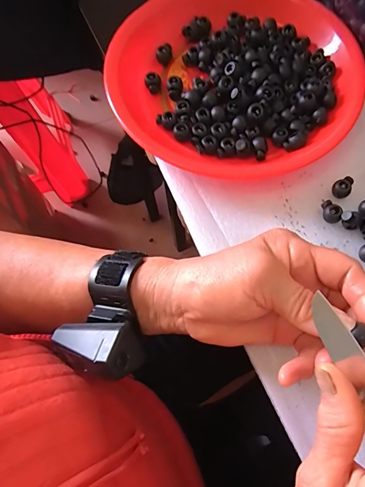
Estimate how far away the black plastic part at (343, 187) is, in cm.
30.0
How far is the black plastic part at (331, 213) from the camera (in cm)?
29.1
